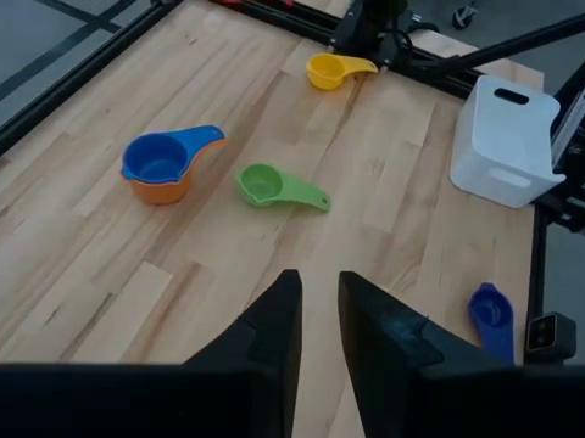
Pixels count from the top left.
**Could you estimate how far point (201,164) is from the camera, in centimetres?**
~56.6 centimetres

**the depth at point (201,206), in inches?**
~20.9 inches

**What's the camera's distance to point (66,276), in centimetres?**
~45.2 centimetres

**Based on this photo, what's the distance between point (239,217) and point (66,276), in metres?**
~0.218 metres

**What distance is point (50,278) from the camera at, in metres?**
~0.449 metres

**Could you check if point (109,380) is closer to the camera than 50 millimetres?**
yes

